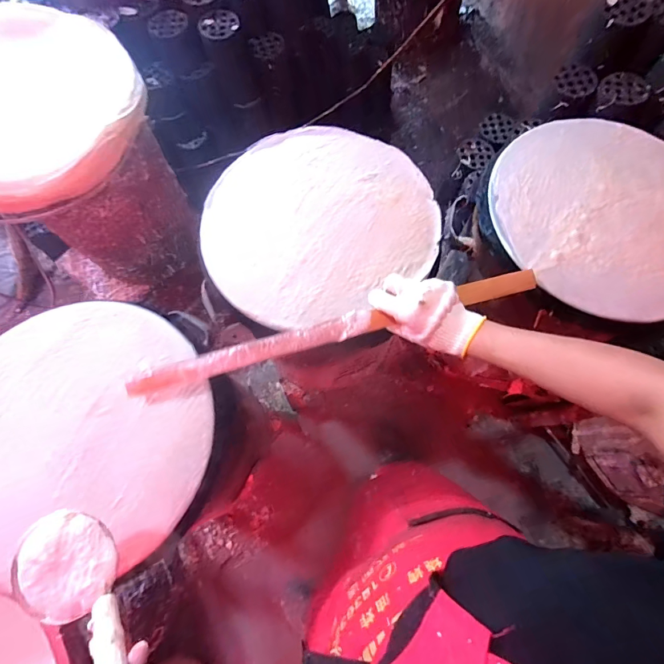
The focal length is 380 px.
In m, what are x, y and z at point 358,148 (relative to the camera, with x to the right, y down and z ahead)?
(0.046, -0.318, 0.653)

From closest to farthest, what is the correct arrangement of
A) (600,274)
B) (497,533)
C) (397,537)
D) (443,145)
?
1. (497,533)
2. (397,537)
3. (600,274)
4. (443,145)

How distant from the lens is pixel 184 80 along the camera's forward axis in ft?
3.352

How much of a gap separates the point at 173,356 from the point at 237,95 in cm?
88.6

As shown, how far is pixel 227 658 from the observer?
3.655 feet

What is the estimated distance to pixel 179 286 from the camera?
1.455m

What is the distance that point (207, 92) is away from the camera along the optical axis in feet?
3.472

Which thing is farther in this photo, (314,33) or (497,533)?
(314,33)

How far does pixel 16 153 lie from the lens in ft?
2.025

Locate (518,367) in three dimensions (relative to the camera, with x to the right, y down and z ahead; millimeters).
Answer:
(209, 39, 422)

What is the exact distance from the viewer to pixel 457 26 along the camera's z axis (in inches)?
67.96

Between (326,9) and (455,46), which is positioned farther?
(455,46)

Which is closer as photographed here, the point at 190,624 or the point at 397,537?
the point at 397,537

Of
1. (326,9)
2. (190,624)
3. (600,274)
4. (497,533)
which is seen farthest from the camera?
(326,9)

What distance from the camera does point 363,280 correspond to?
0.572m

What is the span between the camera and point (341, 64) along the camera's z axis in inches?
49.18

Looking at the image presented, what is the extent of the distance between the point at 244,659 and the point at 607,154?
5.038 ft

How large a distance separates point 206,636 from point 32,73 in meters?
1.443

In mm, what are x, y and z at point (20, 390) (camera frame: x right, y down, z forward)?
(-439, 82, 531)

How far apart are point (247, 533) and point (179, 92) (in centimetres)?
132.5

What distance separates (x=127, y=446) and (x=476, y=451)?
1.158 metres

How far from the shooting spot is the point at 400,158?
63.8 centimetres

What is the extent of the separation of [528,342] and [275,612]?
1.183 metres
